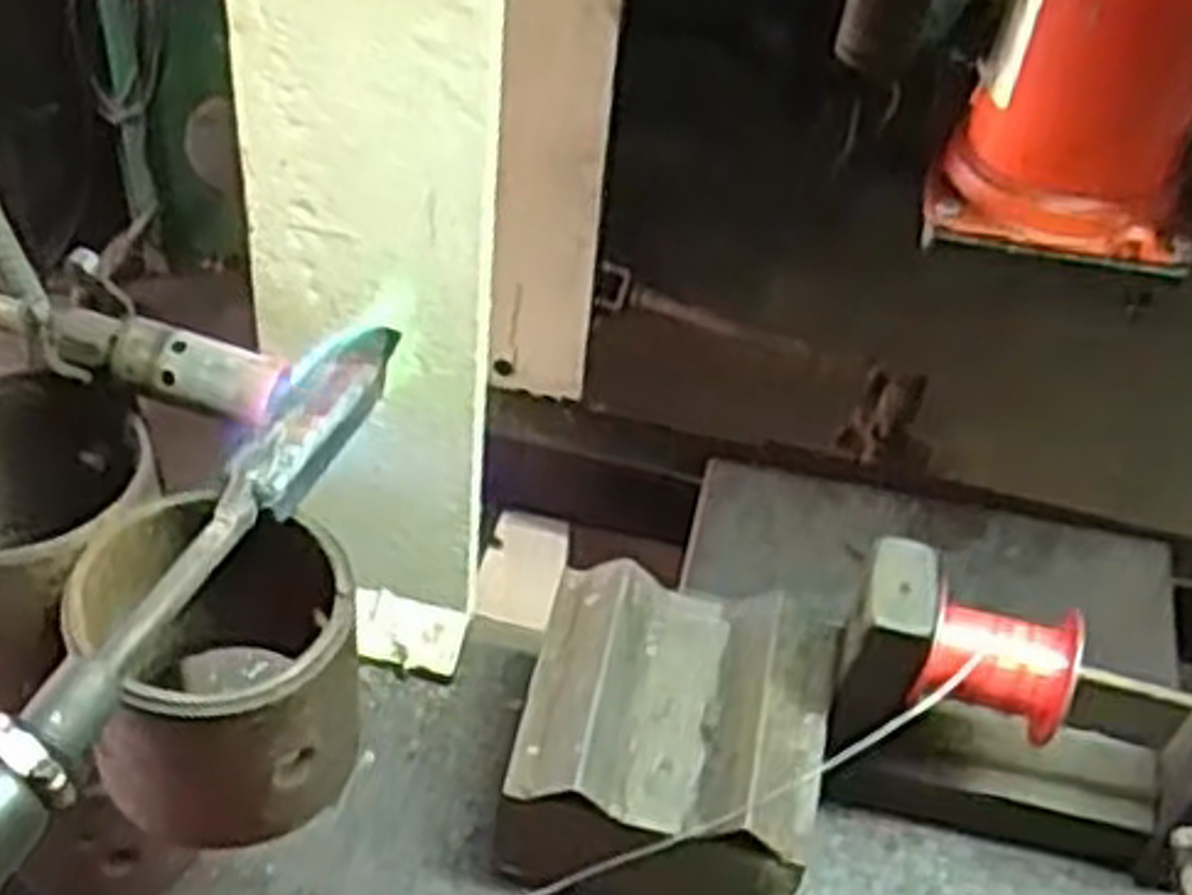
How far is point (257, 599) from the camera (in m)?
0.434
